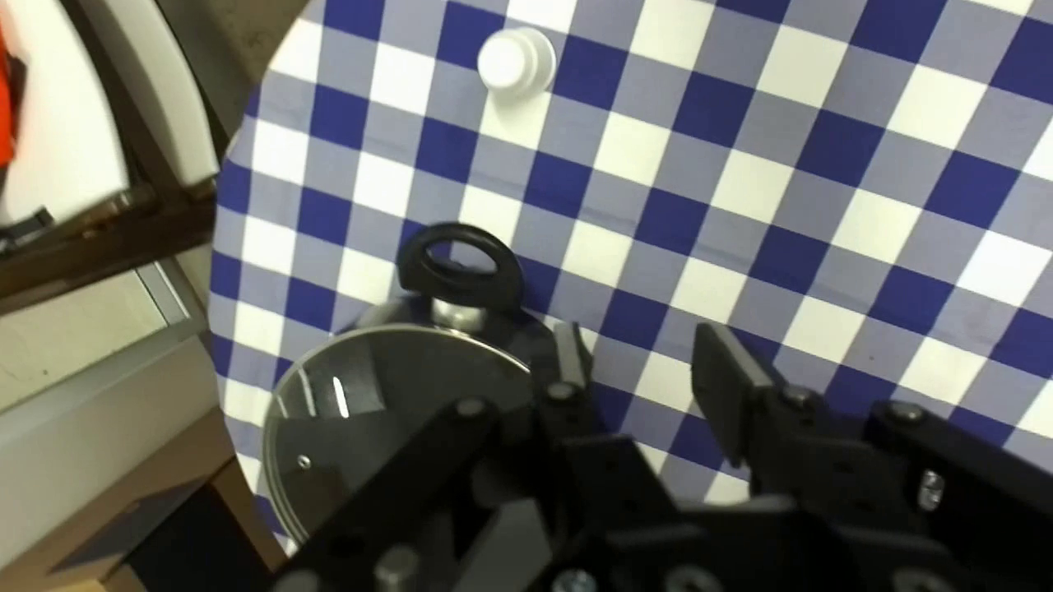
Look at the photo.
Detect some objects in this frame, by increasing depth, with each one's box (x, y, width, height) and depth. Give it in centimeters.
1. black pot with lid: [262, 223, 291, 320]; 50.5 cm
2. white chair: [0, 0, 231, 313]; 73.1 cm
3. cardboard box: [0, 409, 285, 183]; 83.8 cm

